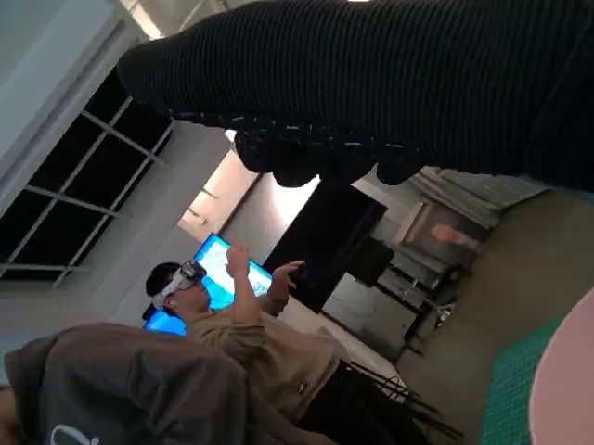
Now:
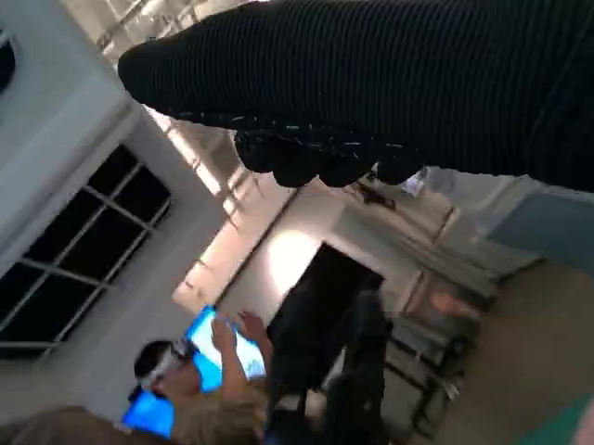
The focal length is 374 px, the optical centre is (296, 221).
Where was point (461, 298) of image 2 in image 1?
[461, 229]
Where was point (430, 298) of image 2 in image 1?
[430, 229]
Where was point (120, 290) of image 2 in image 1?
[127, 218]
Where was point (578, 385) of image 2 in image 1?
[562, 308]
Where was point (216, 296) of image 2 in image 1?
[221, 224]
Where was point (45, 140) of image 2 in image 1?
[35, 61]
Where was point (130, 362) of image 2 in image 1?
[142, 283]
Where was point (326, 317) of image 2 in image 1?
[328, 245]
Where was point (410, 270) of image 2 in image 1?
[413, 200]
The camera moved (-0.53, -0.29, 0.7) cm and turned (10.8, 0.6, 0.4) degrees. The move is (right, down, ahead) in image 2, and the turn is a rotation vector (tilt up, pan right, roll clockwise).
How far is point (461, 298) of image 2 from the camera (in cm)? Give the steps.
In image 1: (461, 229)
Lens distortion: small
Corrected for the turn = (461, 229) rotated by (-10.8, -0.6, -0.4) degrees = (460, 299)
Parallax in x = 460 − 461 = -1 px, too small to triangulate
Estimated depth ≈ 335.7 cm
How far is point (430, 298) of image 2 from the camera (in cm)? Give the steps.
In image 1: (430, 229)
Lens distortion: small
Corrected for the turn = (430, 229) rotated by (-10.8, -0.6, -0.4) degrees = (429, 300)
Parallax in y = 300 − 298 = 2 px, too small to triangulate
Estimated depth ≈ 341.8 cm
